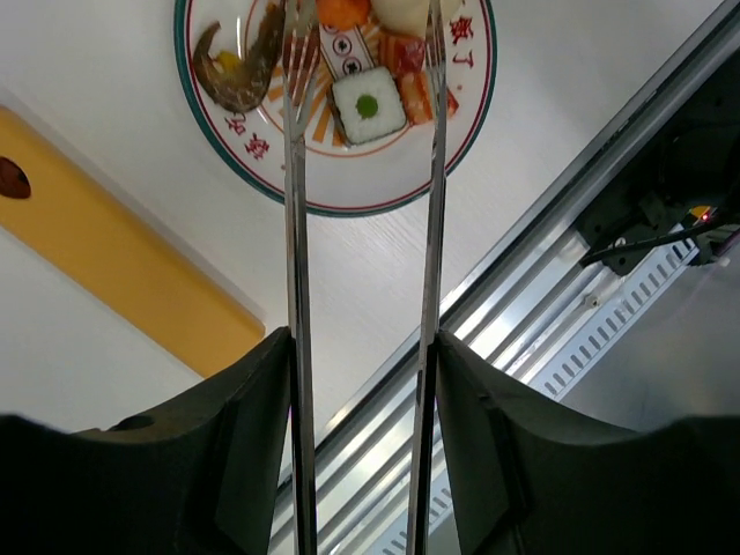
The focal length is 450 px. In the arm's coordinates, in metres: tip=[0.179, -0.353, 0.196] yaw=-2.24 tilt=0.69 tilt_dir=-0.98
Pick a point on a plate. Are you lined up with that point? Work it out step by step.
Plate: pixel (365, 179)
Spot straight below the gripper: (305, 256)
Offset right in the picture ~ 0.040 m
Offset up in the picture ~ 0.054 m
Picture right, in the arm's axes = (cos(yaw), sin(yaw)) = (cos(-2.24), sin(-2.24)) = (-0.620, -0.784)
Picture up, in the arm's axes = (-sin(yaw), cos(yaw)) = (0.784, -0.620)
Move = offset right * picture right + offset up * picture up = 0.040 * (-0.620, -0.784) + 0.054 * (0.784, -0.620) = (0.018, -0.065) m
New position = tip + move = (0.179, -0.353) + (0.018, -0.065) = (0.197, -0.418) m
Length of the move = sqrt(0.018**2 + (-0.065)**2) = 0.067 m
Lined up (within 0.02 m)? 0.067 >= 0.02, so no
